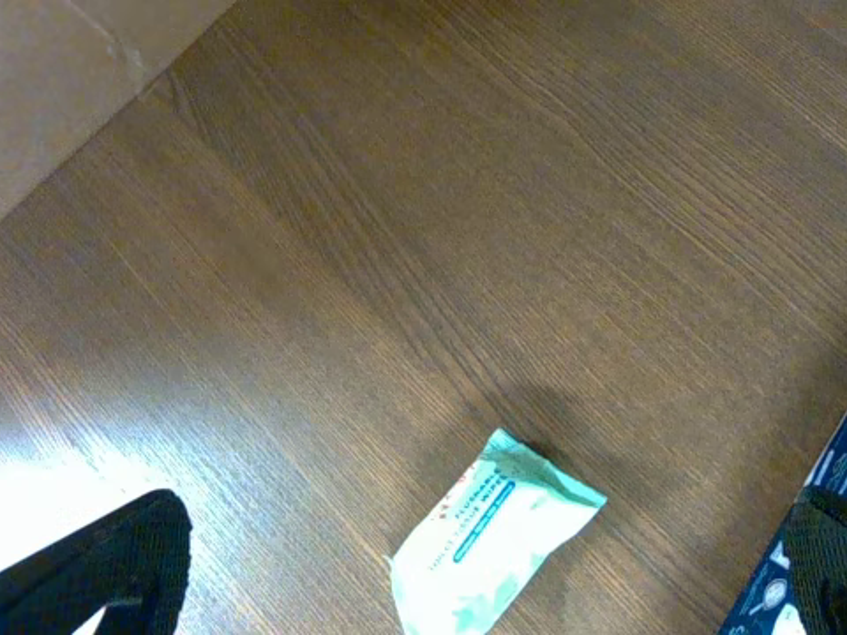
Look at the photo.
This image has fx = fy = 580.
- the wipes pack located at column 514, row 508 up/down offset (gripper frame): 14.0 centimetres down.
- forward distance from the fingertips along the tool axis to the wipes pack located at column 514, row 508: 14.6 centimetres.
